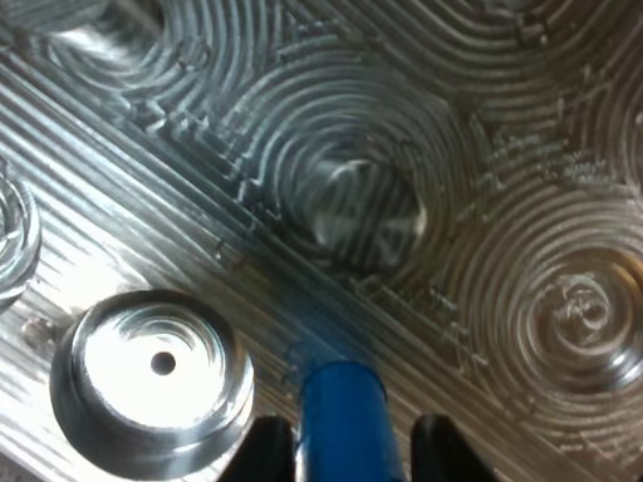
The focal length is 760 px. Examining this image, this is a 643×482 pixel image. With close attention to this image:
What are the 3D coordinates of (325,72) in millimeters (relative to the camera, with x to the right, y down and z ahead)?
(1, -32, 146)

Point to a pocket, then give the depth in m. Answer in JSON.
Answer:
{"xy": [153, 370], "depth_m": 0.154}

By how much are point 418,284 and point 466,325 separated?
1.4cm

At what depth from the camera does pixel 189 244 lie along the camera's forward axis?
14.9 centimetres

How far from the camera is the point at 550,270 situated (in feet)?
0.514

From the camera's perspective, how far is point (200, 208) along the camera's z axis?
0.148 meters

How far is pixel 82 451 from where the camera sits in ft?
0.509

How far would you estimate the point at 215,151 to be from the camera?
14.6 centimetres

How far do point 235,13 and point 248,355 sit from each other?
0.066m

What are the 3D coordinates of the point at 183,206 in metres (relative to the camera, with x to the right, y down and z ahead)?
(-0.027, -0.007, 0.148)

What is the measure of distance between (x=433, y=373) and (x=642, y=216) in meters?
0.053

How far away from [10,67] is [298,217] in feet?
0.195

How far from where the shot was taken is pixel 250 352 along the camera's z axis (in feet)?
0.504

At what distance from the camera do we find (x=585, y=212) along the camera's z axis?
0.155 m

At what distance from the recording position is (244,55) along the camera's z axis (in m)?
0.143

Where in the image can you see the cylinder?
(351, 438)
